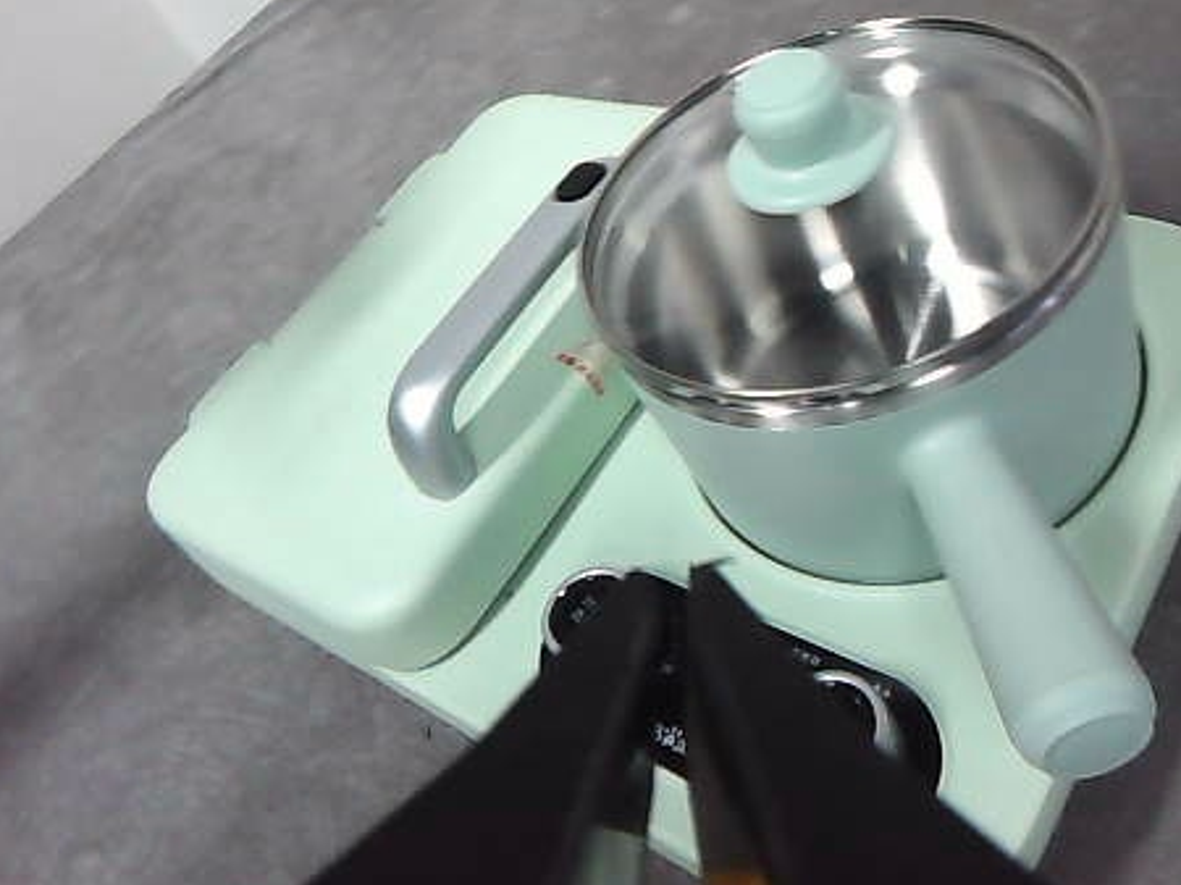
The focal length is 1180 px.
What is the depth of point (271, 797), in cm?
45.2
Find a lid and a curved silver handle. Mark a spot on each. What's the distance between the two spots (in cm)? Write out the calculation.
Lid: at (870, 208), depth ≈ 32.3 cm
Curved silver handle: at (431, 453), depth ≈ 38.9 cm
Gap across the image ≈ 15.2 cm
Depth gap = 38.9 − 32.3 = 6.6 cm
Straight-line distance = √(gap across the image² + depth gap²) = √(15.2² + 6.6²) = 16.6 cm
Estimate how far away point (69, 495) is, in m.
0.626
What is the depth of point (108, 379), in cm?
68.9
